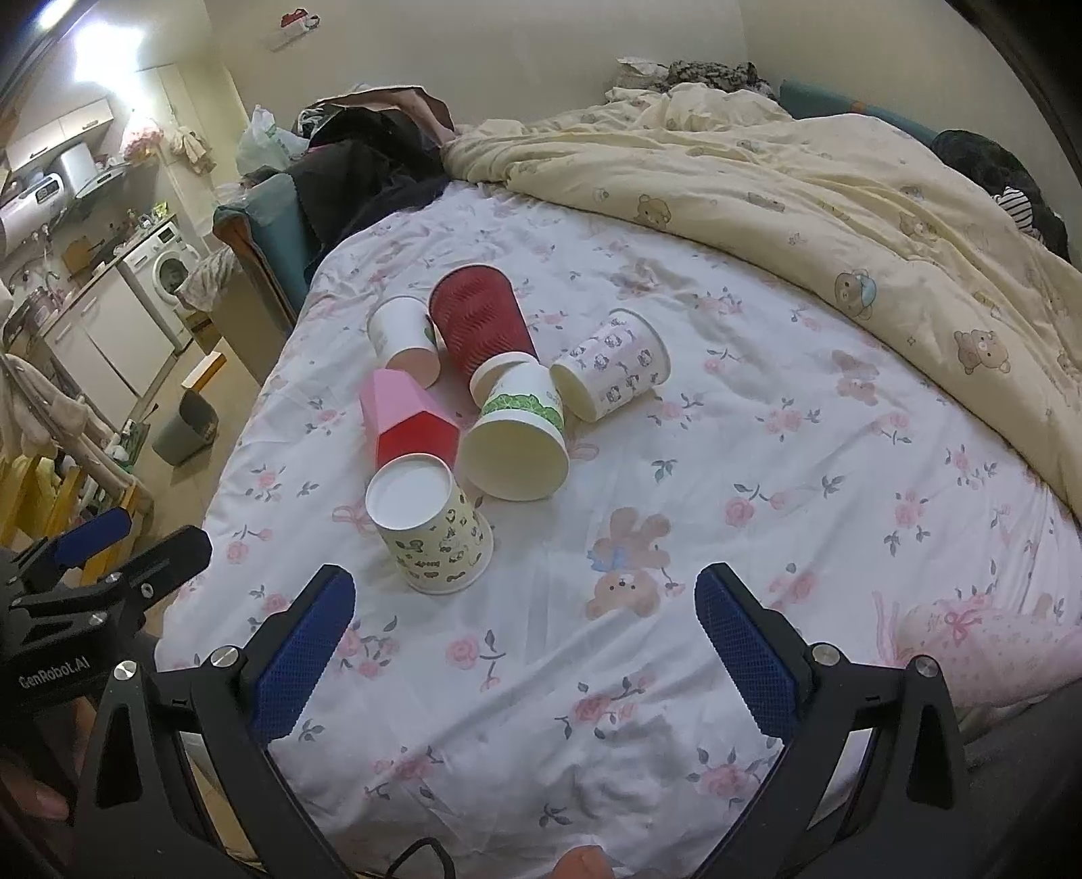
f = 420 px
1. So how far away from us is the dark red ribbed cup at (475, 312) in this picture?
33.8 centimetres
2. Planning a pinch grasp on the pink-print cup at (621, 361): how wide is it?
5.5 centimetres
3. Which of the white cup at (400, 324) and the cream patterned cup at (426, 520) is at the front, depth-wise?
the cream patterned cup
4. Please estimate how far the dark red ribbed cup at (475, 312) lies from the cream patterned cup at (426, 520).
19.7 centimetres
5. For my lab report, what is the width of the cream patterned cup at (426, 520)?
5.5 centimetres
